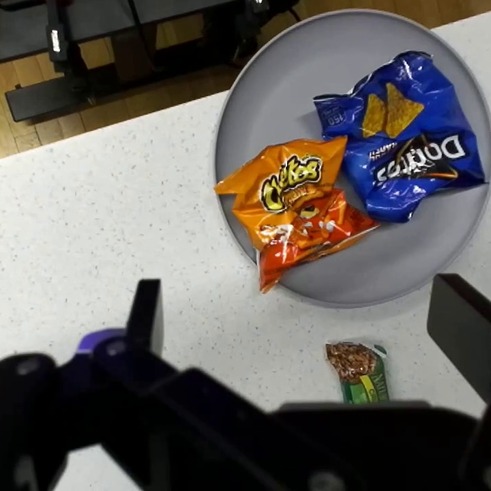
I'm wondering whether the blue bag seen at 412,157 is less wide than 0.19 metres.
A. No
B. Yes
B.
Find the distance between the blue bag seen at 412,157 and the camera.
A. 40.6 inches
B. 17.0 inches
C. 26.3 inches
B.
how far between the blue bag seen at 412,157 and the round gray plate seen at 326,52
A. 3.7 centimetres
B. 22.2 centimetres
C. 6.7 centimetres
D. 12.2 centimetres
D.
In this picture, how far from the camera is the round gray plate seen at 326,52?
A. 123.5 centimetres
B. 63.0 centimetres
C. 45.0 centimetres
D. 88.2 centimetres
C.
